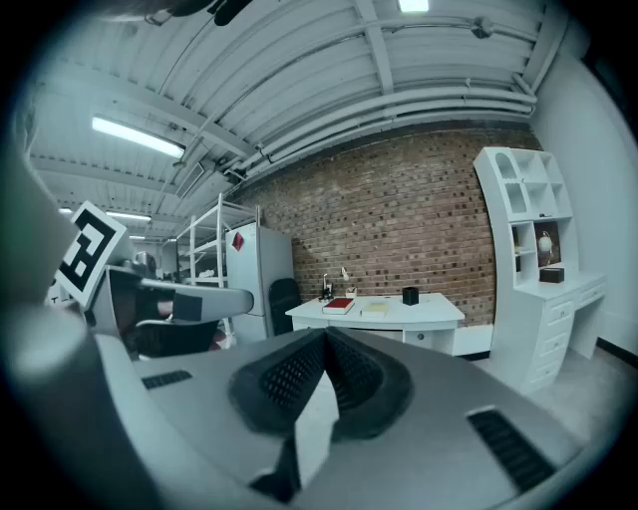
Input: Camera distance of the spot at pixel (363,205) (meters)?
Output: 1.472 meters.
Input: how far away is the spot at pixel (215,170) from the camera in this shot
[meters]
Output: 1.866 meters.
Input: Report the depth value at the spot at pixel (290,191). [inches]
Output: 73.8 inches.
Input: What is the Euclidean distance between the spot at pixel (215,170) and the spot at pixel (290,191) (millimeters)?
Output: 1324 millimeters.
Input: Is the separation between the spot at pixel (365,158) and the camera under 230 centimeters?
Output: Yes.
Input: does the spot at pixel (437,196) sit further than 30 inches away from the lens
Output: Yes.
